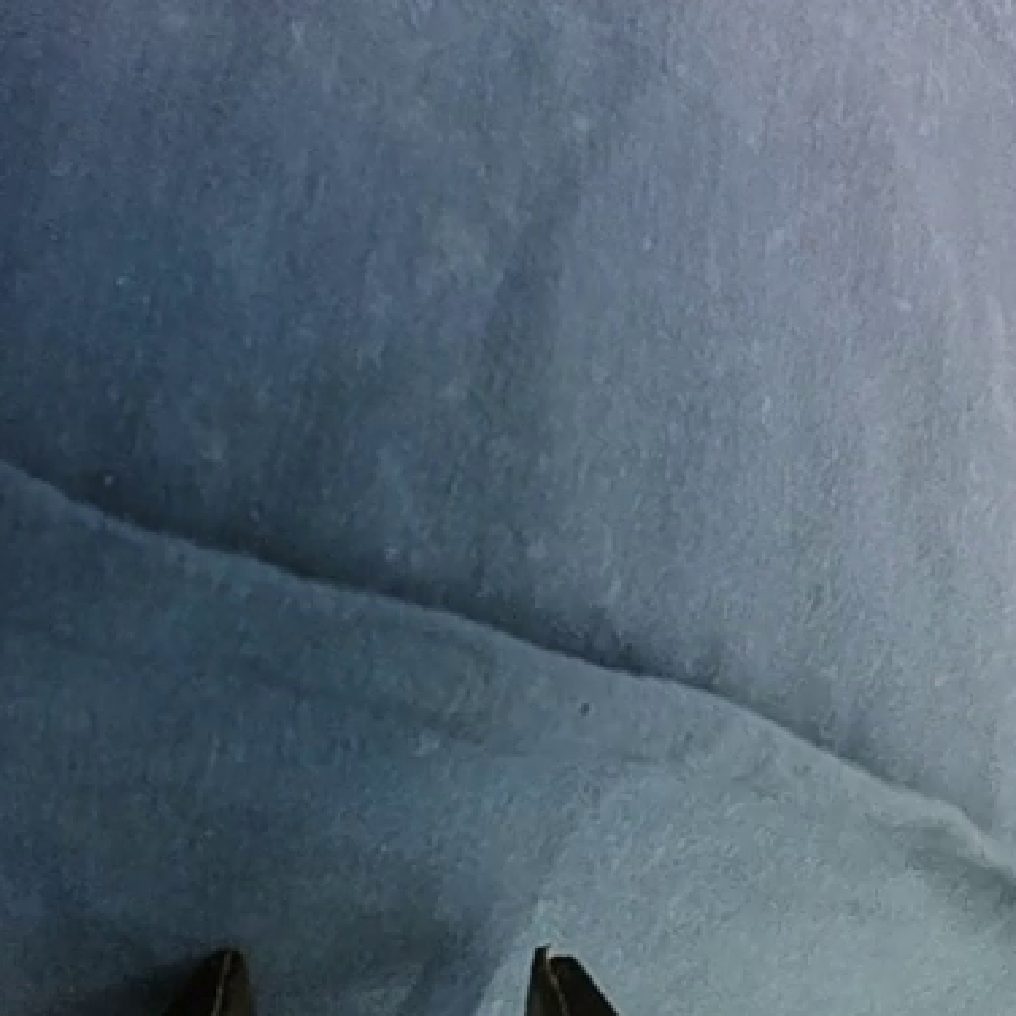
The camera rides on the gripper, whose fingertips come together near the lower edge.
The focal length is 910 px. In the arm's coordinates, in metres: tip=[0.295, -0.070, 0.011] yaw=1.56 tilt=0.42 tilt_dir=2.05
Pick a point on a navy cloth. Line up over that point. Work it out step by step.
Navy cloth: at (382, 430)
Where the gripper would land: (375, 983)
Offset right in the image: about 0.002 m
Offset up in the image: about 0.062 m
Image right, in the arm's axes = (cos(yaw), sin(yaw)) = (cos(1.56), sin(1.56)) = (0.011, 1.000)
Image up, in the arm's axes = (-sin(yaw), cos(yaw)) = (-1.000, 0.011)
Move = offset right * image right + offset up * image up = 0.002 * (0.011, 1.000) + 0.062 * (-1.000, 0.011) = (-0.062, 0.003) m
Target = tip + move = (0.295, -0.070) + (-0.062, 0.003) = (0.233, -0.067) m
Length of the move = sqrt((-0.062)^2 + 0.003^2) = 0.062 m
Lined up to begin with (within 0.02 m)? 0.062 >= 0.02, so no
